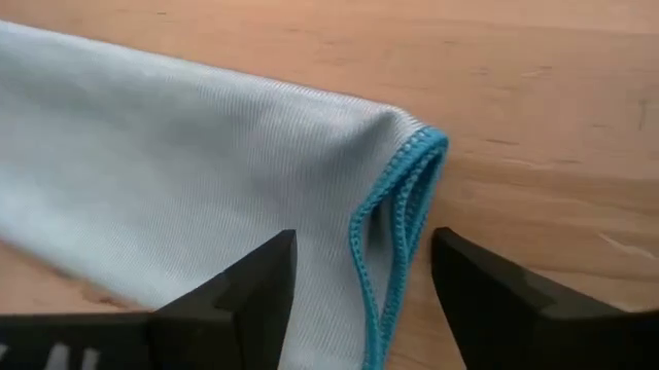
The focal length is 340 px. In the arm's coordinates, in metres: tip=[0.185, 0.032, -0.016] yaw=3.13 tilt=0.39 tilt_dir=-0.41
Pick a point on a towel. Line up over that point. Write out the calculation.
Towel: at (175, 157)
Going straight down, the gripper lands at: (366, 243)
Error right in the image ≈ -0.078 m
Error up in the image ≈ 0.025 m
Image right, in the arm's axes = (cos(yaw), sin(yaw)) = (cos(3.13), sin(3.13)) = (-1.000, 0.012)
Image up, in the arm's axes = (-sin(yaw), cos(yaw)) = (-0.012, -1.000)
Move = error right × image right + error up × image up = -0.078 × (-1.000, 0.012) + 0.025 × (-0.012, -1.000) = (0.078, -0.026) m
Goal = tip + move = (0.185, 0.032) + (0.078, -0.026) = (0.263, 0.006) m
Length of the move = √(0.078² + (-0.026)²) = 0.082 m
Already lined up (within 0.02 m)? 0.082 ≥ 0.02, so no
